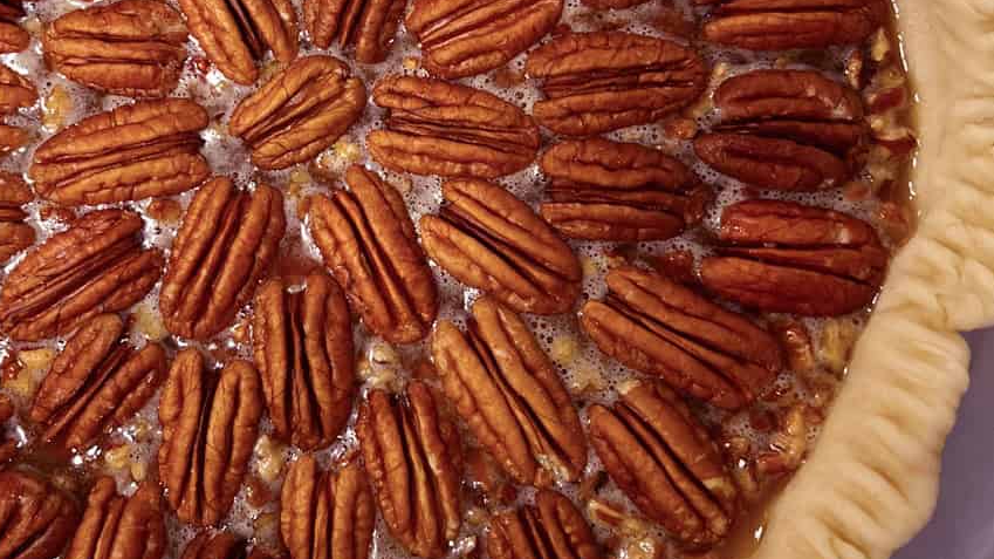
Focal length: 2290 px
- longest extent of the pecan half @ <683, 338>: 34 mm
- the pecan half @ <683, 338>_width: 16 mm
